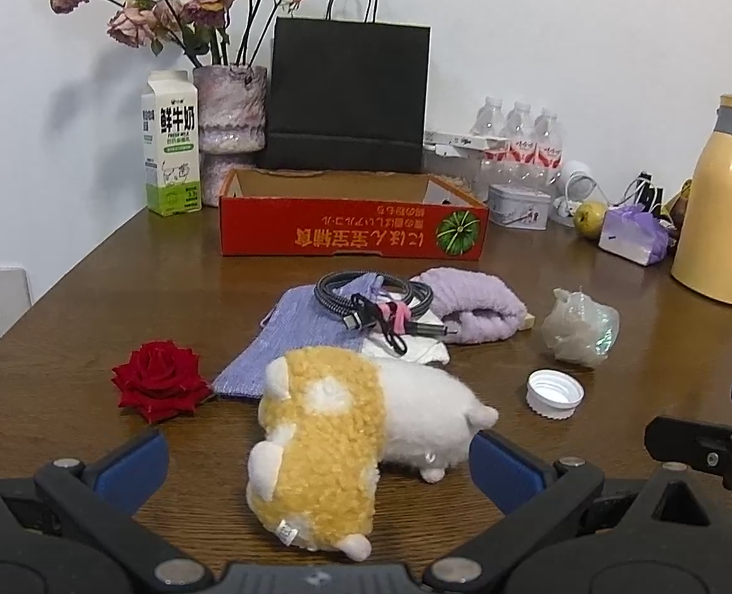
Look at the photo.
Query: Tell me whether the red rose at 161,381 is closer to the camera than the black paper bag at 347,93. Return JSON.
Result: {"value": true}
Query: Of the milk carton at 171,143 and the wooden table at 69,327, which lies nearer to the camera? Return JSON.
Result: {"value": "wooden table"}
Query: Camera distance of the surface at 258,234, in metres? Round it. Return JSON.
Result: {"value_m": 0.53}
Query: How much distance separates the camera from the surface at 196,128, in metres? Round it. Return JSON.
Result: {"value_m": 0.68}
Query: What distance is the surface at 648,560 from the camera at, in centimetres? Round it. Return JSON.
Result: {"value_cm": 6}
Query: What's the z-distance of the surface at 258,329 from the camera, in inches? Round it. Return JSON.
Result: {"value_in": 15}
